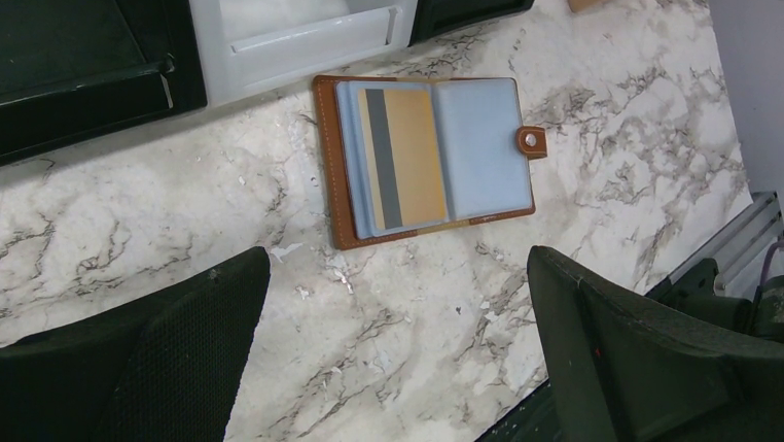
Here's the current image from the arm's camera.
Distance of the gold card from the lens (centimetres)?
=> I'd say 28.1 cm.
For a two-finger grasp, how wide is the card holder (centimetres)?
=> That'd be about 10.1 cm.
